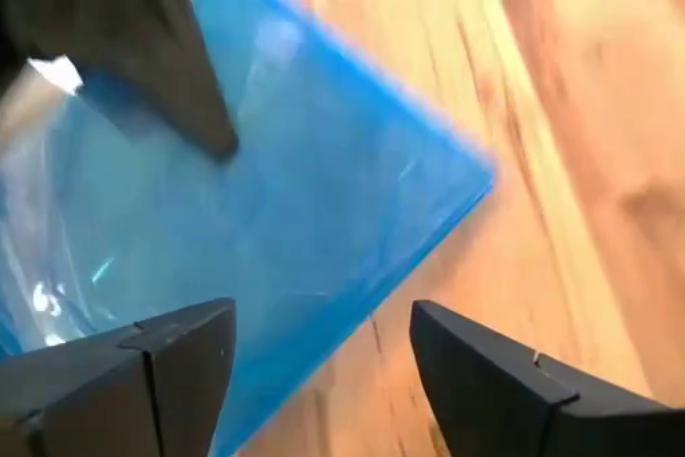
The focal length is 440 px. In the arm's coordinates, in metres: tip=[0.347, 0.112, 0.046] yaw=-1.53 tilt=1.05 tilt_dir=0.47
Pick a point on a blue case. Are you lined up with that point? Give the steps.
Blue case: at (370, 186)
Where the gripper would land if lowered vertically: (411, 365)
Error right in the image ≈ -0.002 m
Error up in the image ≈ 0.069 m
Image right, in the arm's axes = (cos(yaw), sin(yaw)) = (cos(-1.53), sin(-1.53)) = (0.041, -0.999)
Image up, in the arm's axes = (-sin(yaw), cos(yaw)) = (0.999, 0.041)
Move = error right × image right + error up × image up = -0.002 × (0.041, -0.999) + 0.069 × (0.999, 0.041) = (0.069, 0.005) m
New position = tip + move = (0.347, 0.112) + (0.069, 0.005) = (0.416, 0.117) m
Length of the move = √(0.069² + 0.005²) = 0.069 m
Lined up (within 0.02 m)? 0.069 ≥ 0.02, so no
